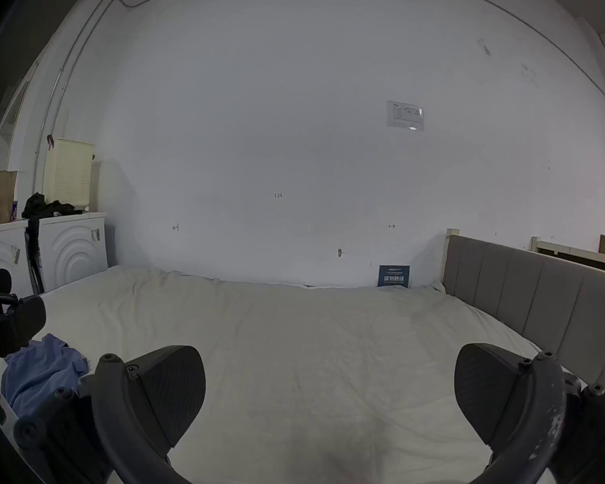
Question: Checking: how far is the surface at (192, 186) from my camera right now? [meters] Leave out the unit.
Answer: 1.20

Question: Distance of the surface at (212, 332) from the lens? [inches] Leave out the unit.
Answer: 25

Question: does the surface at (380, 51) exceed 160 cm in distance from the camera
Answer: no

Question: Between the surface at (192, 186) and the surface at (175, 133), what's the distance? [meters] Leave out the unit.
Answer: 0.39

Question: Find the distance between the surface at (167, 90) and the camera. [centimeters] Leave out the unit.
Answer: 113

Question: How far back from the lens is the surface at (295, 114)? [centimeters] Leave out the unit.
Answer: 109

